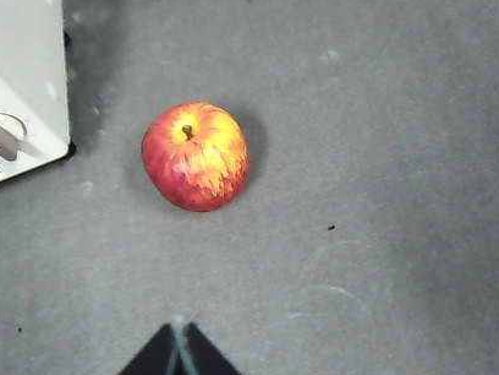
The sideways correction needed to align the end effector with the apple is 0.009 metres to the right.
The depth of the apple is 0.367 metres.
